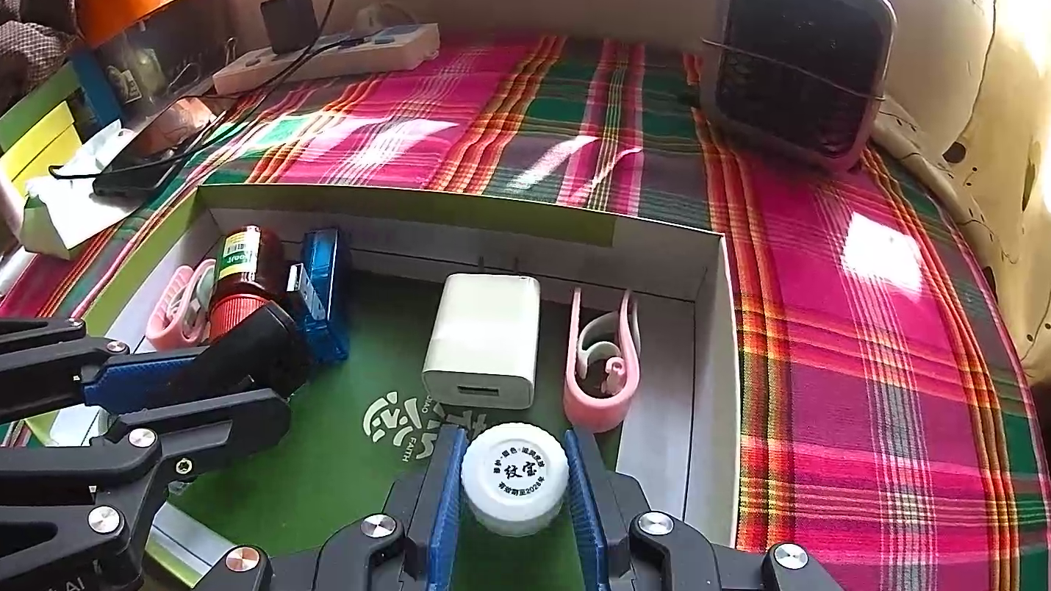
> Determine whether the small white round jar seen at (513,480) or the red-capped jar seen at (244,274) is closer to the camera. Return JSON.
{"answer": "small white round jar"}
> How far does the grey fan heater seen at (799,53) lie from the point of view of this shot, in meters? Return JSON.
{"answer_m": 0.18}
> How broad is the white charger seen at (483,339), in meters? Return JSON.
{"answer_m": 0.03}
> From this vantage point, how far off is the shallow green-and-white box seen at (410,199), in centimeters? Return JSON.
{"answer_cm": 16}
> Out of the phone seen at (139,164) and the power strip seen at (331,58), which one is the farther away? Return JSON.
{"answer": "power strip"}
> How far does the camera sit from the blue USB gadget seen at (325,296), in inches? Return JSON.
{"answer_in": 6}
